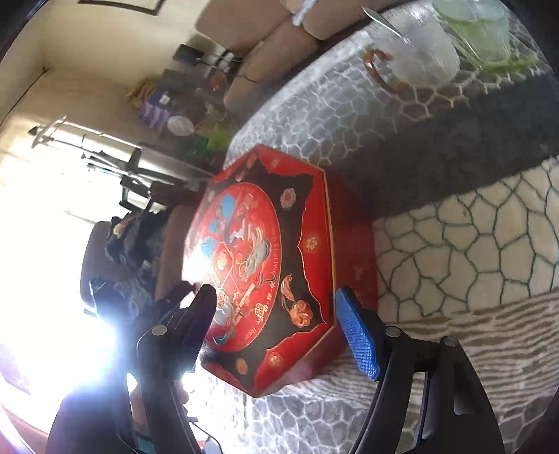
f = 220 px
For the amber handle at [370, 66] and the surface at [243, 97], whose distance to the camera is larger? the surface at [243, 97]
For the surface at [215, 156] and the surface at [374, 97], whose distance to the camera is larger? the surface at [215, 156]
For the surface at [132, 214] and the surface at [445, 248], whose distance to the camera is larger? the surface at [132, 214]
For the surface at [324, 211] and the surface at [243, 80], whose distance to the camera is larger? the surface at [243, 80]
